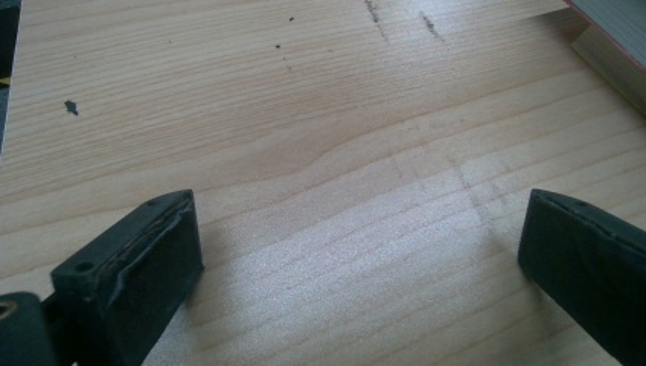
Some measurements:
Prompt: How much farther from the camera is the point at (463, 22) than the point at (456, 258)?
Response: 0.045 m

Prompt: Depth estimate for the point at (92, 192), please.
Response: 0.109 m

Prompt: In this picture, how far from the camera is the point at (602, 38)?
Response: 0.121 m

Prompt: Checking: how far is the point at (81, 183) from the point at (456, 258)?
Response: 0.124 m

